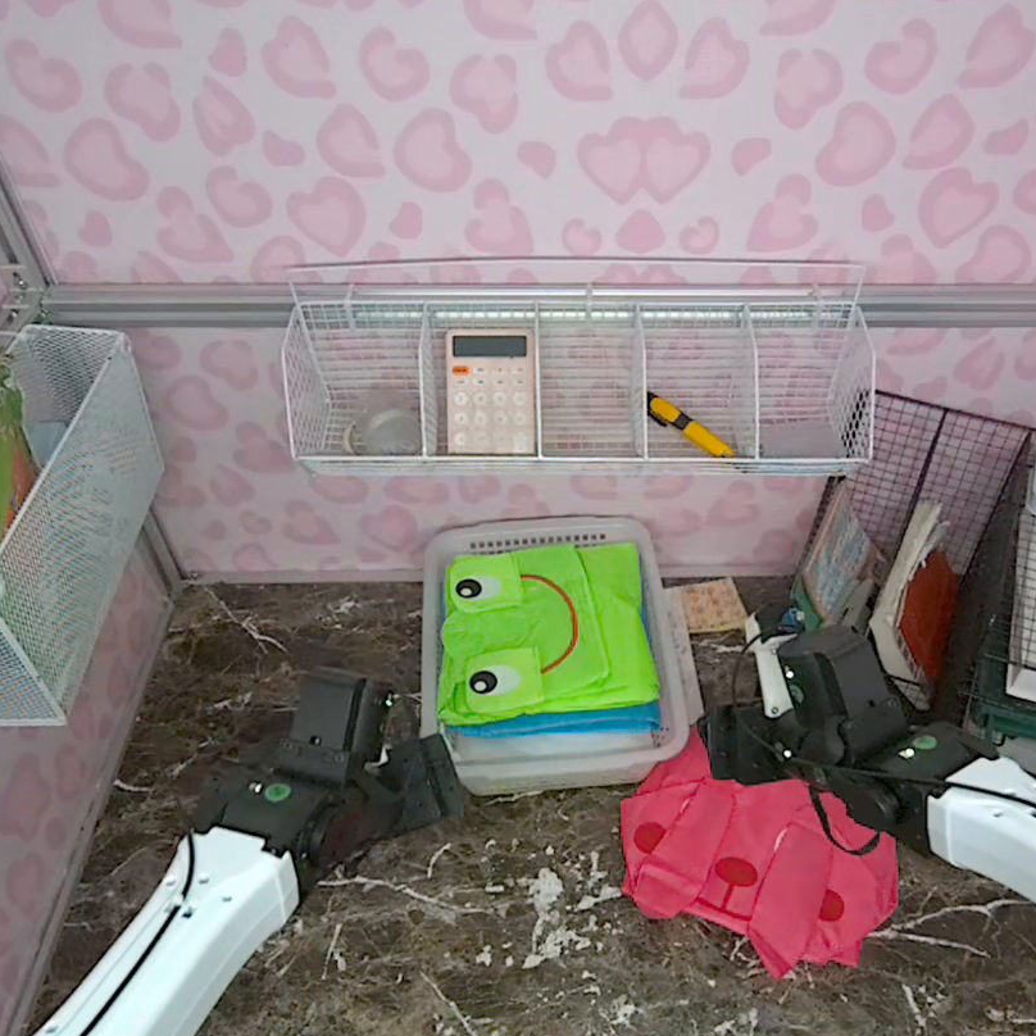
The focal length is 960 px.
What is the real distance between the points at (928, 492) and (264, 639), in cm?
82.0
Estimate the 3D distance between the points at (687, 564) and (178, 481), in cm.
64.7
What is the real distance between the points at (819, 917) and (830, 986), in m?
0.064
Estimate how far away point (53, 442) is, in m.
0.800
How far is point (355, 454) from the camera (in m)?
0.978
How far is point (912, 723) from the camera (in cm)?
106.8
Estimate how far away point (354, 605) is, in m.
1.209
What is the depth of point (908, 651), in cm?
105.1
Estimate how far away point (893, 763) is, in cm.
63.4
